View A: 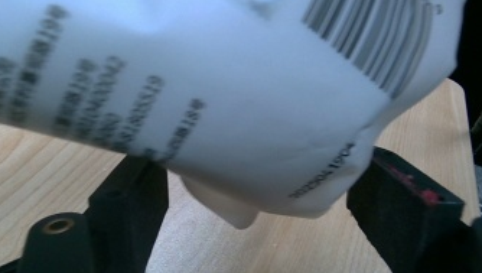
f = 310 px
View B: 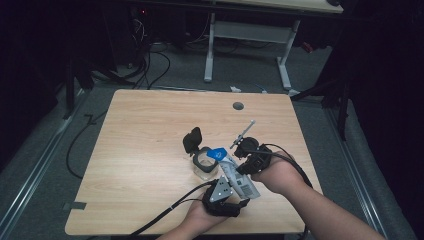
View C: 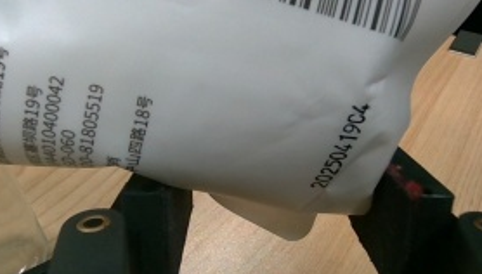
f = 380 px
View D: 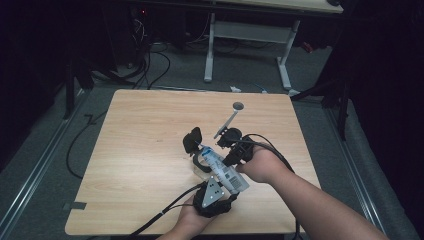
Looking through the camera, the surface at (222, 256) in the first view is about 141 millimetres away.
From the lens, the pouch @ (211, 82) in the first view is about 51 millimetres away.
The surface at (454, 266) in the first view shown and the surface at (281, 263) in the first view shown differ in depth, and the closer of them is the surface at (454, 266) in the first view shown.
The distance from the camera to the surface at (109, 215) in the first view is 65 millimetres.
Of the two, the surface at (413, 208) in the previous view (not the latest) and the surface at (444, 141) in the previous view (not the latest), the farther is the surface at (444, 141) in the previous view (not the latest).
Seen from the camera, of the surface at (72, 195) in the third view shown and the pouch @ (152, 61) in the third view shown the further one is the surface at (72, 195) in the third view shown.
